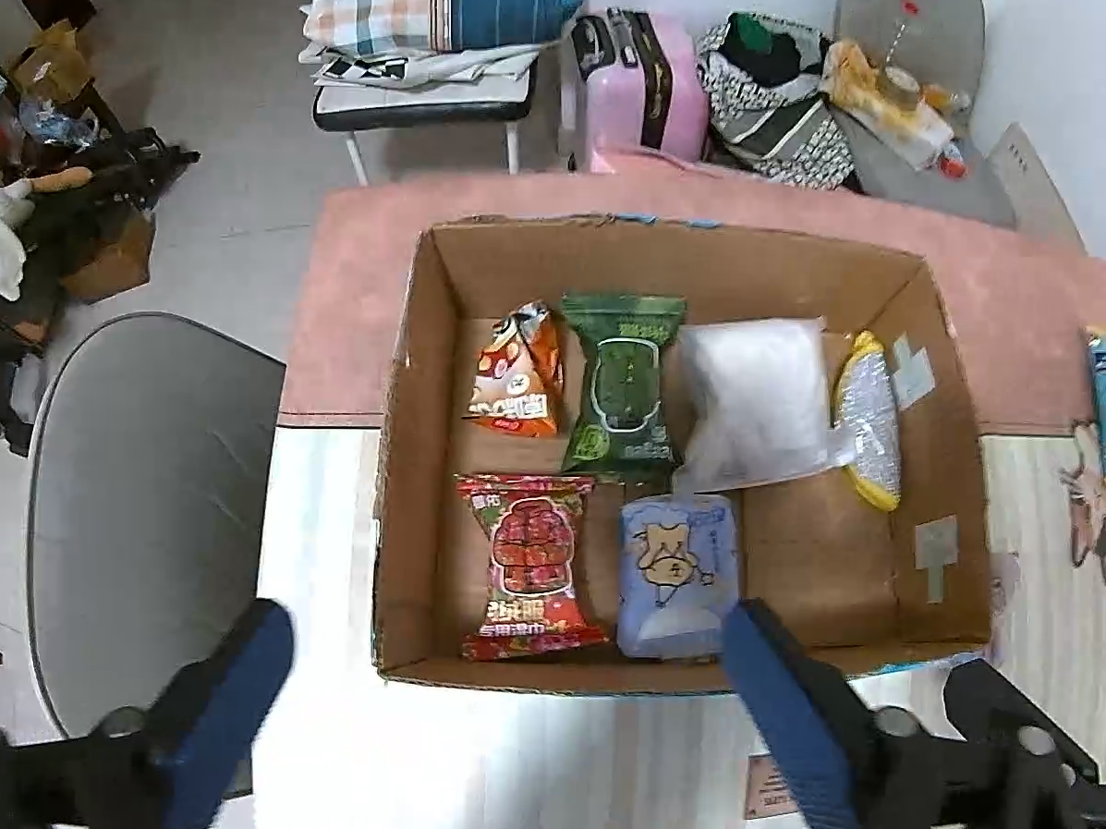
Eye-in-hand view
<question>Leave the leftmost of the two items and take the other. Which one gets taken, the light blue tissue pack at pixel (678, 577) or the yellow-edged silver sponge?</question>
<answer>the yellow-edged silver sponge</answer>
<question>In an unmirrored copy of the camera image, which side of the green pack at pixel (622, 387) would the yellow-edged silver sponge appear on: right or left?</question>
<answer>right</answer>
